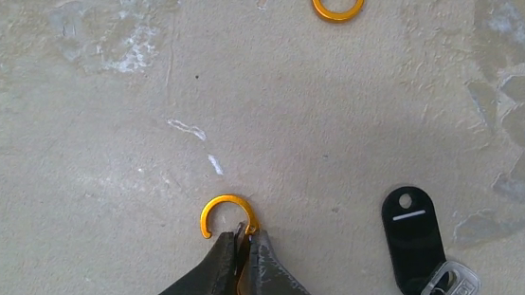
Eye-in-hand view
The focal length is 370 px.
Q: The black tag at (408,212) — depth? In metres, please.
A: 0.154 m
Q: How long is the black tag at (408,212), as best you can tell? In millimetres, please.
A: 42 mm
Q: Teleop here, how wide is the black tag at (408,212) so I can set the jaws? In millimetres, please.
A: 23 mm
